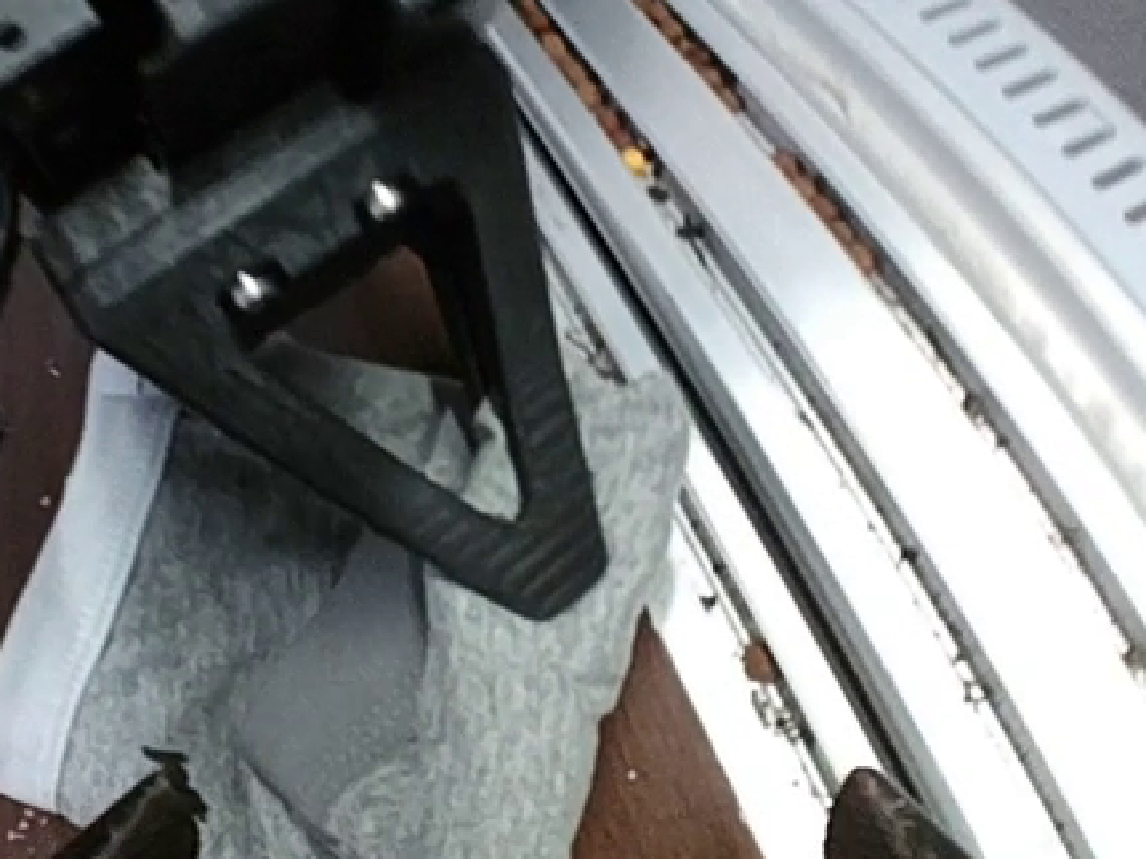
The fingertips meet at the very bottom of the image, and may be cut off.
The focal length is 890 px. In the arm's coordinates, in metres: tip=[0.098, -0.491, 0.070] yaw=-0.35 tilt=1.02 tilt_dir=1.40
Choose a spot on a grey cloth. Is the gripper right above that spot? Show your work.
Grey cloth: at (386, 737)
Where the gripper would land: (562, 832)
Offset right in the picture ≈ -0.028 m
Offset up in the picture ≈ 0.014 m
Picture right, in the arm's axes = (cos(yaw), sin(yaw)) = (cos(-0.35), sin(-0.35)) = (0.939, -0.343)
Picture up, in the arm's axes = (-sin(yaw), cos(yaw)) = (0.343, 0.939)
Move = offset right · picture right + offset up · picture up = -0.028 · (0.939, -0.343) + 0.014 · (0.343, 0.939) = (-0.021, 0.023) m
Target = tip + move = (0.098, -0.491) + (-0.021, 0.023) = (0.077, -0.468) m
Distance to move = √((-0.021)² + 0.023²) = 0.031 m
Lined up (within 0.02 m)? 0.031 ≥ 0.02, so no
